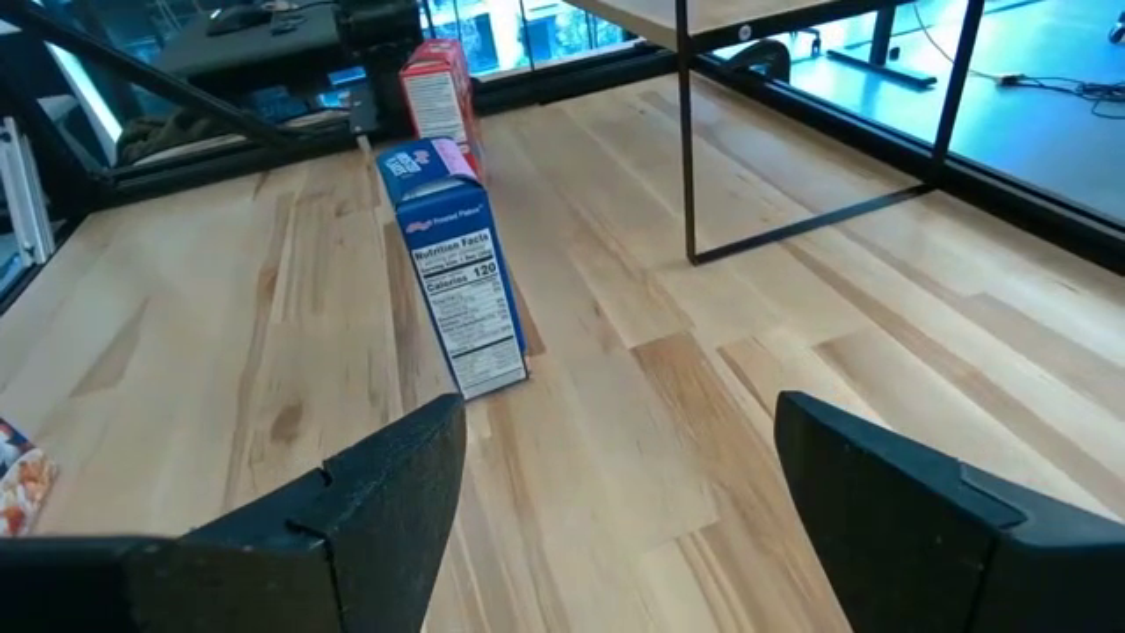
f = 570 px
- Is the blue box at x=435, y=190 narrow enough to fit in the gripper, which opens to 1.8 centimetres?
[a] No [b] Yes
- a
- Along the camera's depth axis, is the orange box at x=435, y=80 farther or closer than the blue box at x=435, y=190?
[a] closer [b] farther
- b
- vertically in the picture, does the blue box at x=435, y=190 go down or up to reach the orange box at x=435, y=80?
[a] down [b] up
- b
